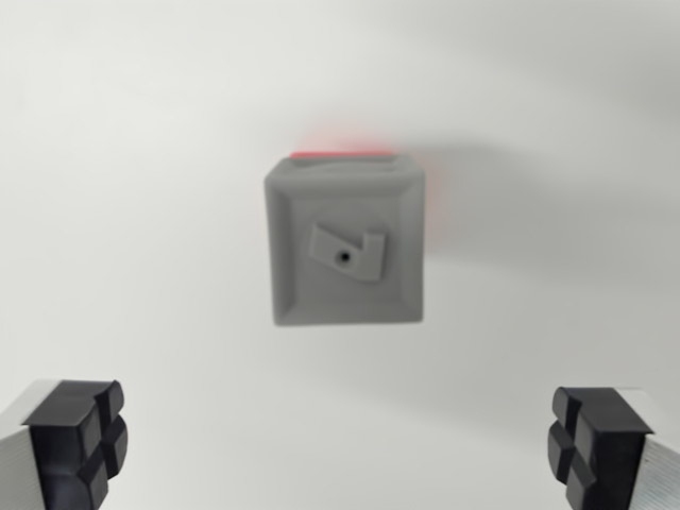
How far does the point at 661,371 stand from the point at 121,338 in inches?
12.22

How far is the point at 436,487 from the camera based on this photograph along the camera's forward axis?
0.34m

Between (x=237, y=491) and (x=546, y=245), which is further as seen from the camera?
(x=237, y=491)

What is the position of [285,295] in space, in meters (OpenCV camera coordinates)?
(-0.022, 0.014, 0.191)

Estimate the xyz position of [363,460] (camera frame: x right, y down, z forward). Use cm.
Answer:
(0.9, 12.5, 33.0)

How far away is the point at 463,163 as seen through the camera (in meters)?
0.28

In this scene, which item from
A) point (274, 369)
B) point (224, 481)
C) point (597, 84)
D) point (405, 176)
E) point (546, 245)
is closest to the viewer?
point (405, 176)

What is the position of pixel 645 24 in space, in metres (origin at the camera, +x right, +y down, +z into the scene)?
(0.143, -0.112, 0.261)

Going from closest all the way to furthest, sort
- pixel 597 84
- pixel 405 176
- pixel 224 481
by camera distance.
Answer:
pixel 405 176, pixel 597 84, pixel 224 481

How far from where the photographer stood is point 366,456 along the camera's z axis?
1.079 feet

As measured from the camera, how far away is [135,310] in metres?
0.30

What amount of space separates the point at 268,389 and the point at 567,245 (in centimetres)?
18.7

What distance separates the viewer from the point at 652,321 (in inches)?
12.00

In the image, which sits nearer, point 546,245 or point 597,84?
point 597,84

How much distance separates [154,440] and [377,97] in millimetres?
238

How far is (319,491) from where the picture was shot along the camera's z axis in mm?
336

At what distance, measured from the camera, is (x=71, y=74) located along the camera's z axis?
10.55 inches

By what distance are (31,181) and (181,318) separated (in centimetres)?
10.5

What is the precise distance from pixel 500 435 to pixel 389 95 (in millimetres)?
209

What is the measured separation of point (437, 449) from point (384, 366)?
6.5cm

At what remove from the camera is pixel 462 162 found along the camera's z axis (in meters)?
0.28

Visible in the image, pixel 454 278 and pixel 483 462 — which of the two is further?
pixel 483 462

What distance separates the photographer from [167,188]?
0.929 ft
